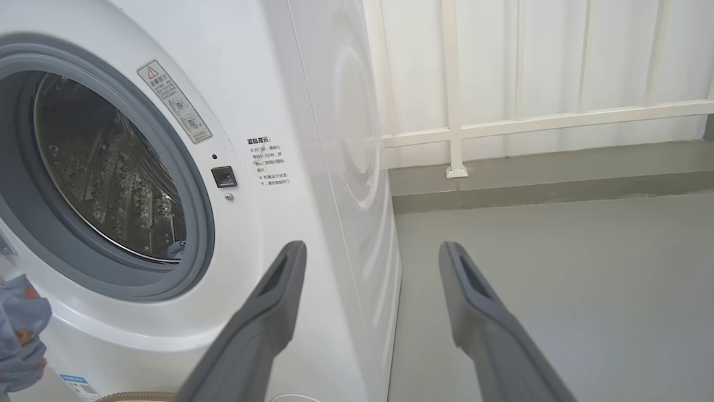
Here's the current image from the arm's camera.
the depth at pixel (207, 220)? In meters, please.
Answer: 0.368 m
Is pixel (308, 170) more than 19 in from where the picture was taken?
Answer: No
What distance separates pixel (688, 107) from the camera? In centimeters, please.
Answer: 85.5 cm
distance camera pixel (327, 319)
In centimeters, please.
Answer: 37.7 cm
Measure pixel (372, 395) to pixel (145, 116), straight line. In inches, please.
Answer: 17.3 in
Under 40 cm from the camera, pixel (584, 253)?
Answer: No
